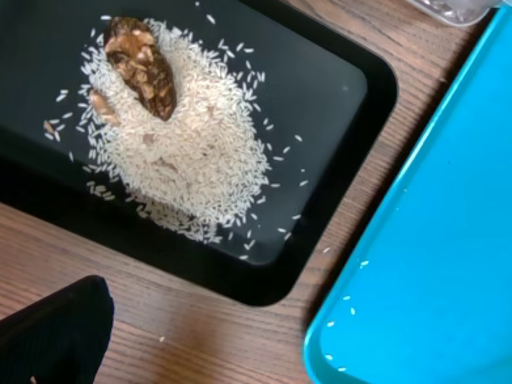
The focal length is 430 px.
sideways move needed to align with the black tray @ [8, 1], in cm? left: 19.3 centimeters
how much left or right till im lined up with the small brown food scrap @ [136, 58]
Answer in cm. left: 11.0 centimeters
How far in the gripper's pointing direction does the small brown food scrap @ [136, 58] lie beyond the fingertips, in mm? 186 millimeters
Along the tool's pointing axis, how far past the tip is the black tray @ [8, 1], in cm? 20.6 centimeters
